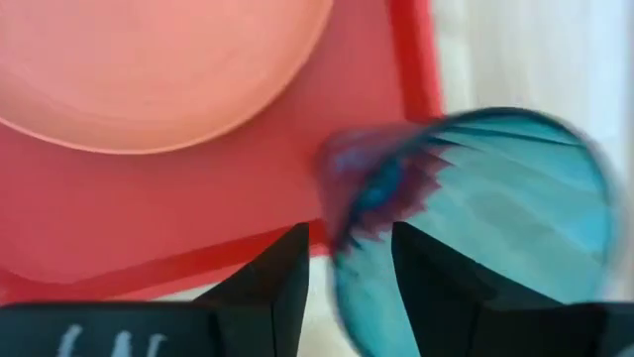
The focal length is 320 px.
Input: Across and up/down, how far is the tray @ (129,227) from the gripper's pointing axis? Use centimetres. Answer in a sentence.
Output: It's 14.3 centimetres left and 5.4 centimetres down.
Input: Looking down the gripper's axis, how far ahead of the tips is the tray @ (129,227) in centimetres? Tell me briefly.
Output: Still 10.2 centimetres.
